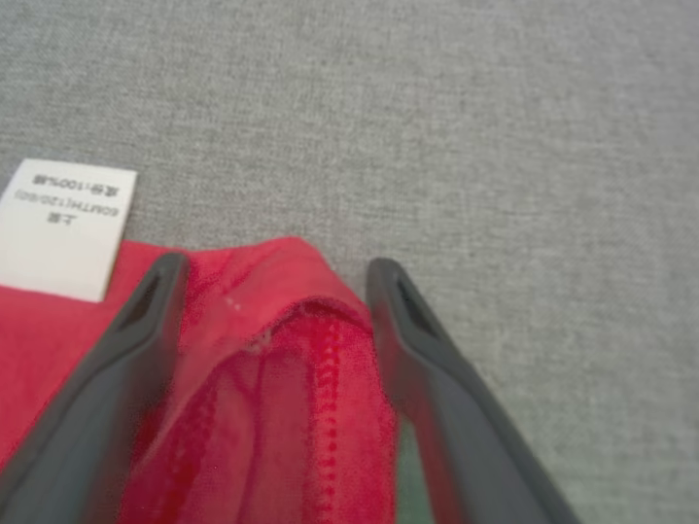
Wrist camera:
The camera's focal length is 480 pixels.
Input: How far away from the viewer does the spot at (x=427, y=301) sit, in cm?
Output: 10.1 cm
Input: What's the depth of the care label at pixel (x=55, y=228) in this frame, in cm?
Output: 9.1 cm
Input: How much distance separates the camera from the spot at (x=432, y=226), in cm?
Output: 10.8 cm
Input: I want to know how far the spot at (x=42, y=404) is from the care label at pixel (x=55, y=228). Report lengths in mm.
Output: 35 mm
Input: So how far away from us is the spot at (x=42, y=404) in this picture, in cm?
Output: 8.0 cm
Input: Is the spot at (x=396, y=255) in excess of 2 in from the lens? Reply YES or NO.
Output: YES
